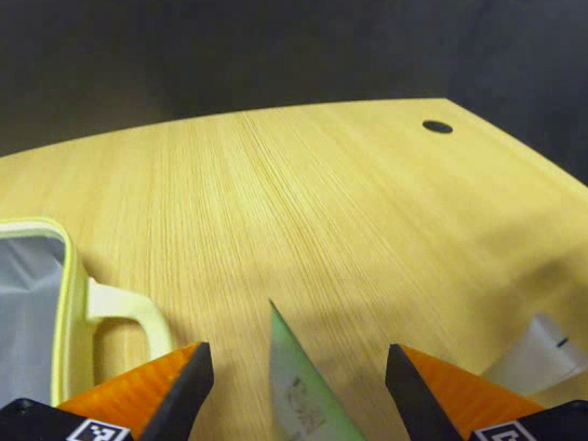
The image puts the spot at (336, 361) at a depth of 224mm.
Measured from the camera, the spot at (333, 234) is 330mm away.
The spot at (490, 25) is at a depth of 505mm.
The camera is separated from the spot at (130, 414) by 83mm.
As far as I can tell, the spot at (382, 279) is 284mm from the camera.
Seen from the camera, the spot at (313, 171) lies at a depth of 414mm.
